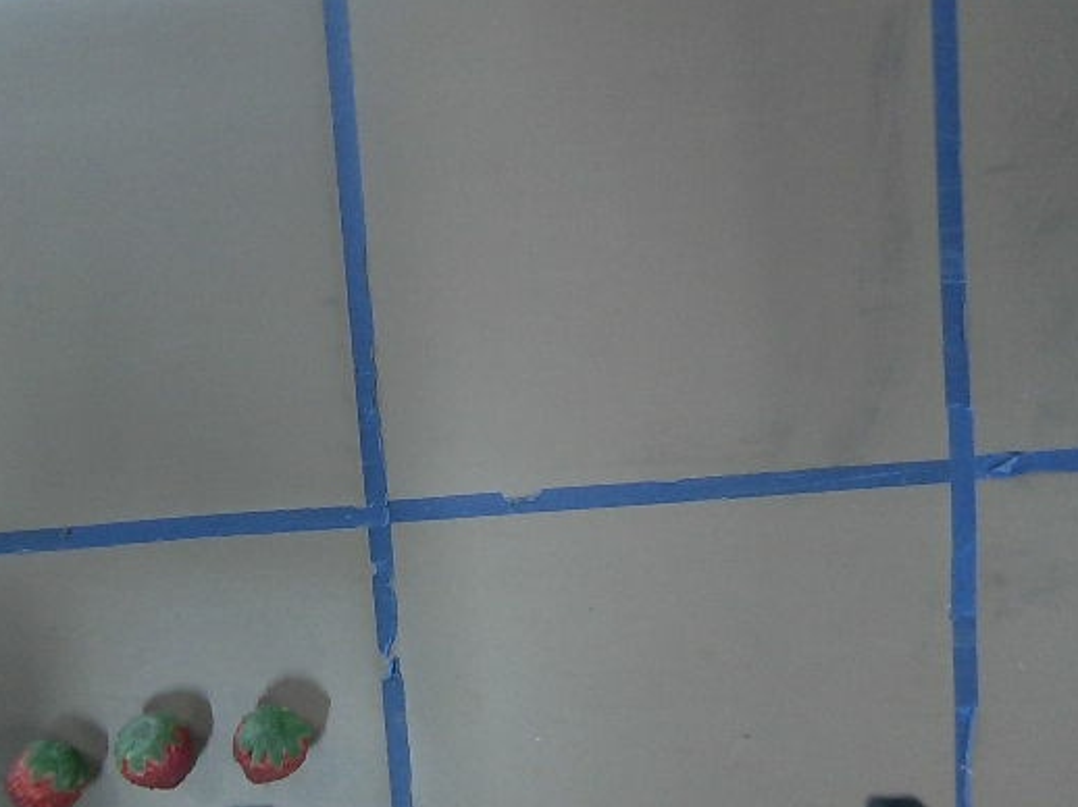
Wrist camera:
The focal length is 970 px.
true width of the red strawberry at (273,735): 3.0 cm
